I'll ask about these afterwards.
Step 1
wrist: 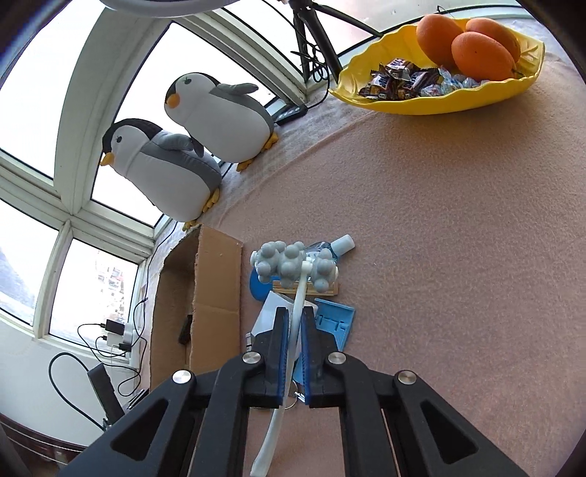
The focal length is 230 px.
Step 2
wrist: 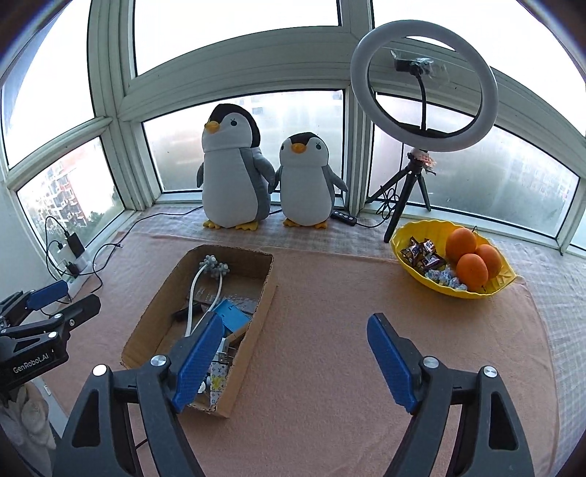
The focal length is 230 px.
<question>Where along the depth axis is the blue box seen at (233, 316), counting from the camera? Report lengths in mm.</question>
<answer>340</answer>
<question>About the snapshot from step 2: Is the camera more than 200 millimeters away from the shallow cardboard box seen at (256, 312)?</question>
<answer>yes</answer>
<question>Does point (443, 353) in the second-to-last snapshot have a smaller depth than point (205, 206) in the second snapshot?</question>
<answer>yes</answer>
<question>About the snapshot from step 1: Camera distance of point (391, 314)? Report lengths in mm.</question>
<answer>149</answer>
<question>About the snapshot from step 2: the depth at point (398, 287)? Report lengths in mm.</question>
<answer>377</answer>
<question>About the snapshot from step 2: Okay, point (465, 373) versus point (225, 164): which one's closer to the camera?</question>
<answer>point (465, 373)</answer>
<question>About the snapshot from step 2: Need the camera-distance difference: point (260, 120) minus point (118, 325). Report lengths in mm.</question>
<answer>151</answer>
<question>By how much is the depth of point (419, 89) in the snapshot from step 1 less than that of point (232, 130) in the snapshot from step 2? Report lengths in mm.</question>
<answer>249</answer>
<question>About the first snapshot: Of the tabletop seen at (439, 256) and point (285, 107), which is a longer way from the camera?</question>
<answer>point (285, 107)</answer>
